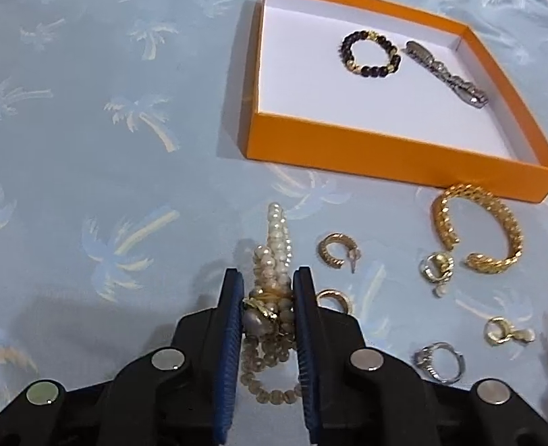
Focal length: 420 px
nearest pick (the spot at (83, 434), the spot at (144, 251)) ... spot at (83, 434)
nearer the camera, the spot at (131, 250) or the spot at (547, 106) ... spot at (131, 250)
dist the spot at (547, 106) to the spot at (144, 251) (cm) ... 39.6
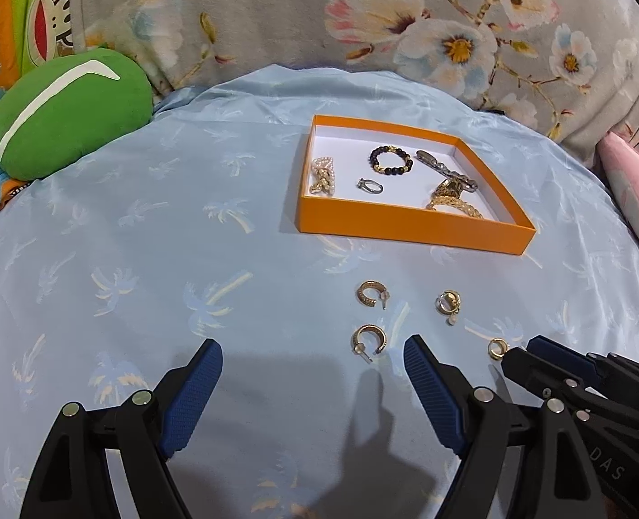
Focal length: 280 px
nearest pick (the spot at (306, 314), the spot at (103, 137)) ... spot at (306, 314)
nearer the camera, the spot at (435, 374) or the spot at (256, 117) ... spot at (435, 374)
dist the spot at (389, 329) to the spot at (435, 374) (cm) ... 6.9
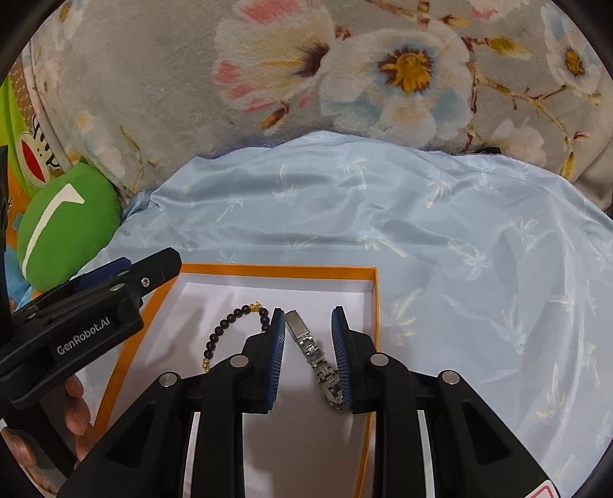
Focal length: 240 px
nearest pick (the spot at (266, 452), the spot at (274, 416)) ... spot at (266, 452)
nearer the camera, the spot at (409, 152) or the spot at (439, 245) ... spot at (439, 245)
dist the spot at (316, 453) to the spot at (274, 416) (cm) ... 4.0
